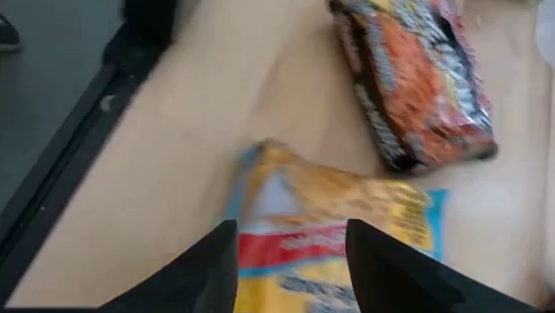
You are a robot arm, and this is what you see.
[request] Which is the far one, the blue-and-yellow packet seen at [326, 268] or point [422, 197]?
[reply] point [422, 197]
